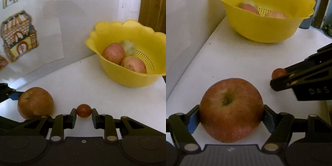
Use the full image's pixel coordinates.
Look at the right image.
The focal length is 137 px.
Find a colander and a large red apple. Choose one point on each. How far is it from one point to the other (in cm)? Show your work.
Colander: at (265, 27), depth: about 22.2 cm
Large red apple: at (231, 109), depth: about 11.8 cm
Offset in the image plane: about 12.6 cm
Depth offset = 22.2 - 11.8 = 10.4 cm
Distance = sqrt(offset in the image plane^2 + depth offset^2) = sqrt(12.6^2 + 10.4^2) = 16.3 cm
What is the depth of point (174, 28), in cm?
17.2
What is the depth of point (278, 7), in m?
0.33
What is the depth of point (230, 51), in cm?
26.2
